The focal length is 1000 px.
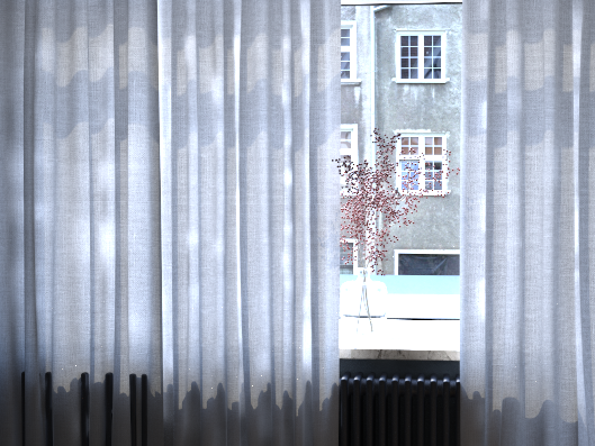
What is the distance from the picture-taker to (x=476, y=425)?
139 inches

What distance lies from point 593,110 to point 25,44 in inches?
80.9

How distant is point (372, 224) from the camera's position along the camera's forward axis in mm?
3716

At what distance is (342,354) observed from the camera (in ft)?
12.2

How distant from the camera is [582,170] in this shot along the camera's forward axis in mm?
3382

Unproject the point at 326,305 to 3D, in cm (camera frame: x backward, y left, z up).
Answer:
(-356, -11, -29)

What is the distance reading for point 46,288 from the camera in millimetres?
3780

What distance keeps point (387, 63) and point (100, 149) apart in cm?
115

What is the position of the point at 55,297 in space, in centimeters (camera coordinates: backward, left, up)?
(-373, 89, -27)

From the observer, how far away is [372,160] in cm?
393

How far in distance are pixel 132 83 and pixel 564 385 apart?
189 centimetres

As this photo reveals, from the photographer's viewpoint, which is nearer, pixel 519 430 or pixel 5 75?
pixel 519 430

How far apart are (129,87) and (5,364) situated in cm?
113

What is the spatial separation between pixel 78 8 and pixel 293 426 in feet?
5.65

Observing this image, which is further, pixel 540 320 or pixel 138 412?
pixel 138 412

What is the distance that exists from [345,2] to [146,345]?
1.52 metres

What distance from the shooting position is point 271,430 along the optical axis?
3604 millimetres

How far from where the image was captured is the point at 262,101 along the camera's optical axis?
11.8 ft

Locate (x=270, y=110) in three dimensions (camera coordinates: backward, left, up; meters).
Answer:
(-3.55, 0.10, 0.40)

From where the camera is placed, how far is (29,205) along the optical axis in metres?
3.73

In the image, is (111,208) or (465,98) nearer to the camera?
(465,98)
